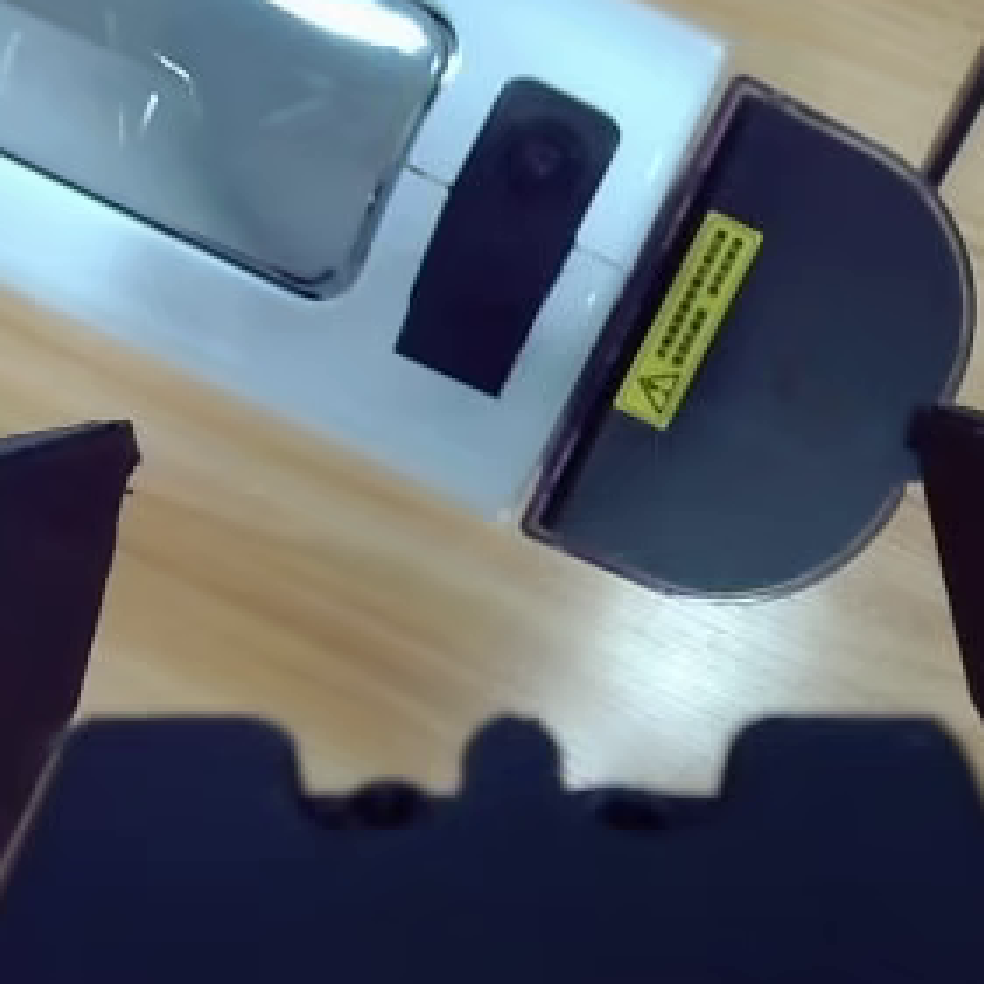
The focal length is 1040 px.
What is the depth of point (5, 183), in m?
0.175
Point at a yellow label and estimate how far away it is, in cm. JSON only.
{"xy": [719, 253], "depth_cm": 21.5}
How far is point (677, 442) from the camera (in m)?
0.219
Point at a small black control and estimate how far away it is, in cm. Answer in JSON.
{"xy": [541, 155], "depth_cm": 16.3}
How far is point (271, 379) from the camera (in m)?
0.186
